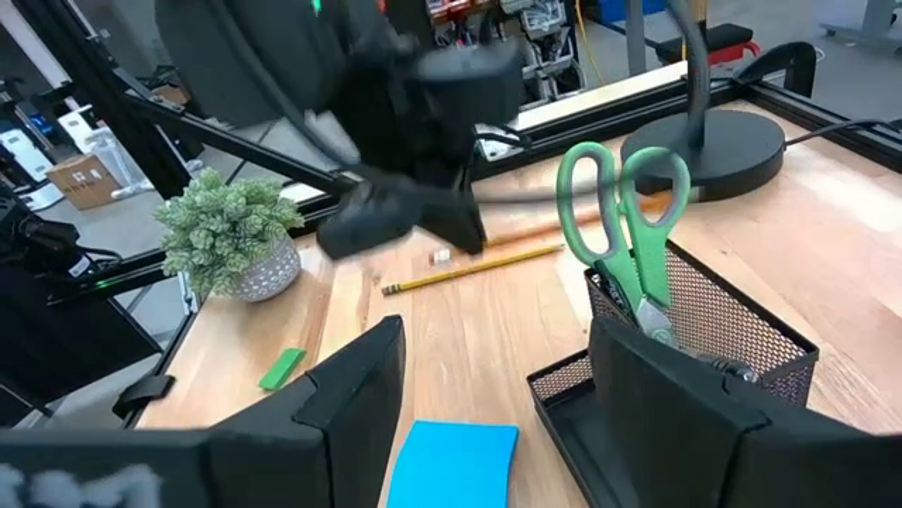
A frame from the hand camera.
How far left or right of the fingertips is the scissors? right by 94 millimetres
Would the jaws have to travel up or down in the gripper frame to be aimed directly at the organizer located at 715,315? down
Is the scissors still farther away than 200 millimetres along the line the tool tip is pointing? no
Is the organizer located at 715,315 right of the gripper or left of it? right
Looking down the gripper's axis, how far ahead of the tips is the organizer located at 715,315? 118 millimetres
